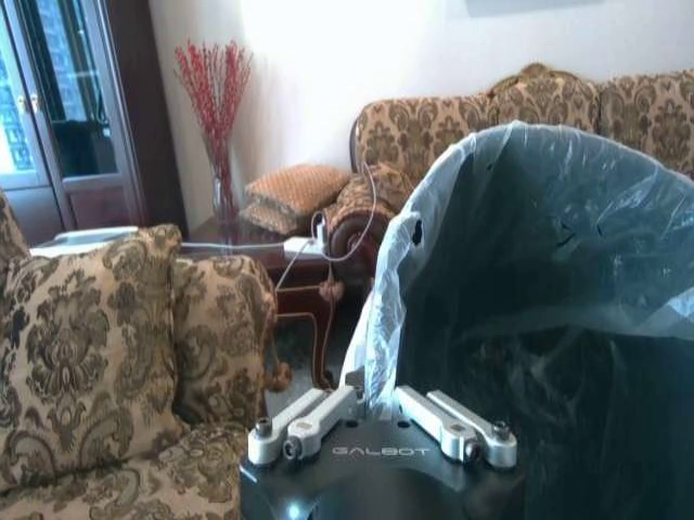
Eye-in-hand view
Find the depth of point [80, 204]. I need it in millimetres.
1839 mm
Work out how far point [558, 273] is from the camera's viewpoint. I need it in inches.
10.3 in
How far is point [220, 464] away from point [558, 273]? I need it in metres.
0.690 m
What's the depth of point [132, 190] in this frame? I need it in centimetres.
182.4 cm
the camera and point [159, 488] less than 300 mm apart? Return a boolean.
False
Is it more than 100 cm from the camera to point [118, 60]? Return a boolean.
True
